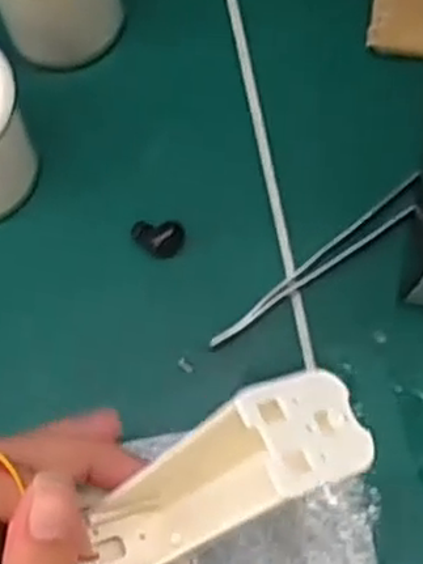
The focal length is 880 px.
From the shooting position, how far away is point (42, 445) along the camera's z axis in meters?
0.262

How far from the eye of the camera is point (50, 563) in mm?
236

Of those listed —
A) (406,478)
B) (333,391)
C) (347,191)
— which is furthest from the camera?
(347,191)

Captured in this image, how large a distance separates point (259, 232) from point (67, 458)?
0.145 metres

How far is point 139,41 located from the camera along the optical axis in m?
0.401

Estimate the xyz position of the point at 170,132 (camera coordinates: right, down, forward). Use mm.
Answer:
(-18, -63, 388)

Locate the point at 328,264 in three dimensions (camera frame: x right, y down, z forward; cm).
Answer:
(4.6, -0.6, 35.9)

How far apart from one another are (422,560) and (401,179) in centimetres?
14.9

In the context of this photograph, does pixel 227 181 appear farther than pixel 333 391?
Yes

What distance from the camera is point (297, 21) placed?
15.77 inches

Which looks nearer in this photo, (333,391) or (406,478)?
(333,391)

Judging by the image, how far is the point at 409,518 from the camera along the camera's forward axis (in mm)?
329

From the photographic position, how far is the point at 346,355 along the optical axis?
353mm

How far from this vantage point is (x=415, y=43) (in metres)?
0.382

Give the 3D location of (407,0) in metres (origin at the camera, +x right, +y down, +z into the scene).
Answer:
(0.078, -0.111, 0.382)

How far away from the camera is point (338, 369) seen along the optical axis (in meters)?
0.349

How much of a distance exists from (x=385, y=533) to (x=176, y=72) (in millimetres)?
212

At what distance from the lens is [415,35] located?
1.253ft

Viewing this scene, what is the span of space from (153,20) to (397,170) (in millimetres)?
126

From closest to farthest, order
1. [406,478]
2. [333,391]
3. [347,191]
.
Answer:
[333,391] → [406,478] → [347,191]

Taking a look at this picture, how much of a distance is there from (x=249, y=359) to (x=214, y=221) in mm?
61

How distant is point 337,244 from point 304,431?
0.555 feet
